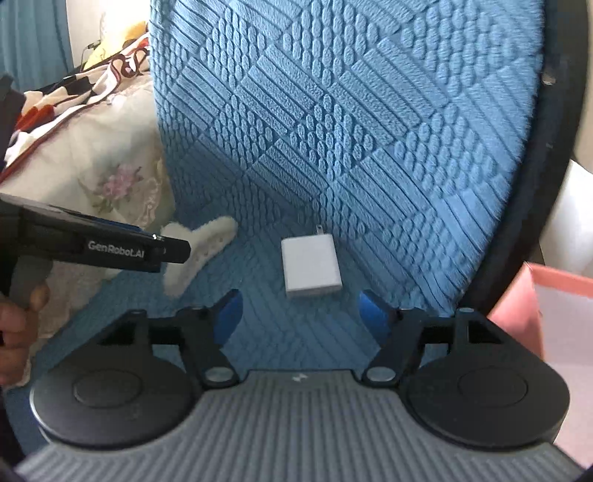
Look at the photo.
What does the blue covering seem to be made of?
Textured fabric

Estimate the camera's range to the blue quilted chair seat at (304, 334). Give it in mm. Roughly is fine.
about 226 millimeters

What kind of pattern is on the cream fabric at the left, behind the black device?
Floral

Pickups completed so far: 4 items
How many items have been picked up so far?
4 items

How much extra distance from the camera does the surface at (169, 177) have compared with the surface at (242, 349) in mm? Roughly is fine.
about 94 millimeters

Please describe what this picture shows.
A small white block rests on a chair with a textured blue cover, with a black gripper in the foreground and a hand holding a black device on the left.

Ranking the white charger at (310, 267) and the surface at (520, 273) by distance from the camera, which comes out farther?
the white charger at (310, 267)

